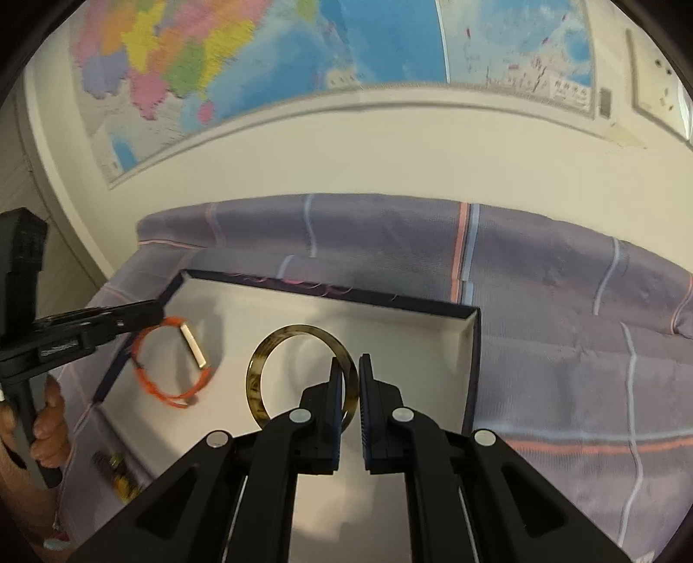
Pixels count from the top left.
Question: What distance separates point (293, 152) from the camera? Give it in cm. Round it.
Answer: It's roughly 25 cm from the lens.

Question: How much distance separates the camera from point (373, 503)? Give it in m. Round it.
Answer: Point (373, 503) sits about 0.12 m away.

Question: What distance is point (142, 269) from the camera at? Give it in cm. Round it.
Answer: Its depth is about 34 cm.

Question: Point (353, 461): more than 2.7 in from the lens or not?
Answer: yes

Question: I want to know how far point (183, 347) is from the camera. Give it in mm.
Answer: Somewhere near 214 mm.

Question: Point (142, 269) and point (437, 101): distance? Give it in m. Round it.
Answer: My estimate is 0.46 m.

